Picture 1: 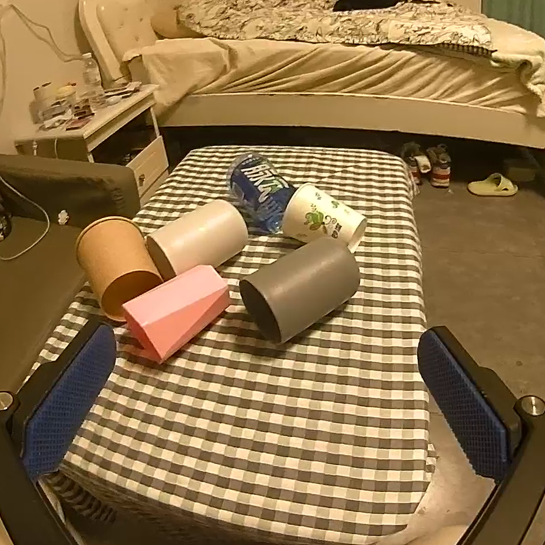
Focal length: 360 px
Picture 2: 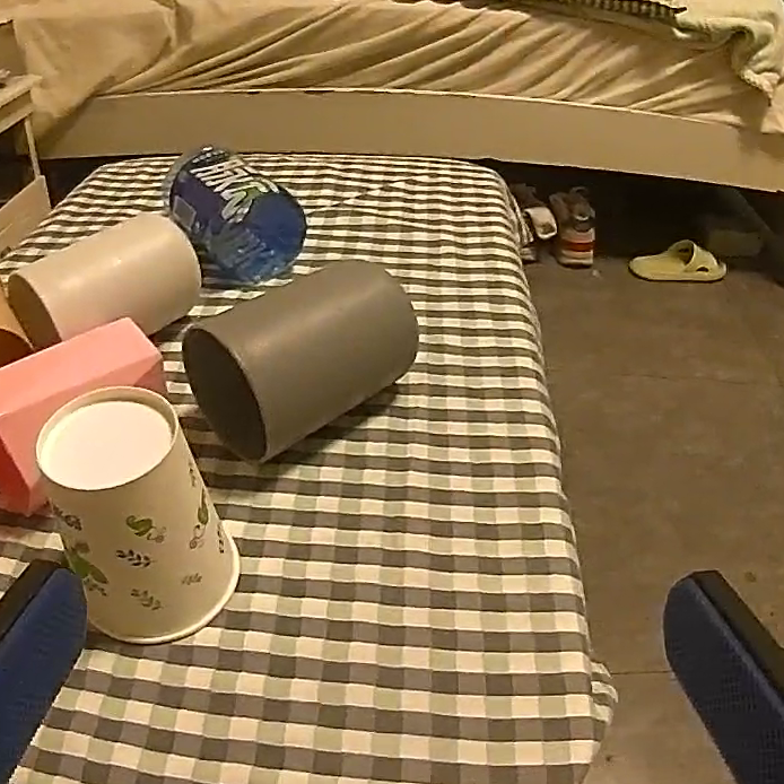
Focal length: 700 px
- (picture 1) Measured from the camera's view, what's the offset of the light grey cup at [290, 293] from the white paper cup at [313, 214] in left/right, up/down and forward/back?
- 3.1 centimetres to the left; 7.0 centimetres down; 9.6 centimetres back
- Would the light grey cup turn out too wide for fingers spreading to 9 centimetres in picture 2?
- No
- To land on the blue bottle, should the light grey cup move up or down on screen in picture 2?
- Up
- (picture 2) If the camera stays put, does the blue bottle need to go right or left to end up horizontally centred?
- Right
